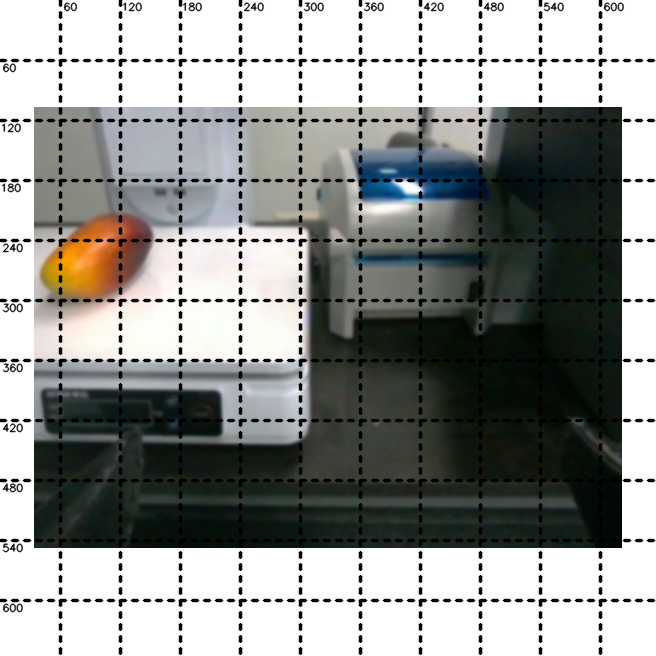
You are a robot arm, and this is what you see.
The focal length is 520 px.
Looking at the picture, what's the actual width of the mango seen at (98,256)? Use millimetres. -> 60 millimeters
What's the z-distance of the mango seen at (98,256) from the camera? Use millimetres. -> 417 millimeters
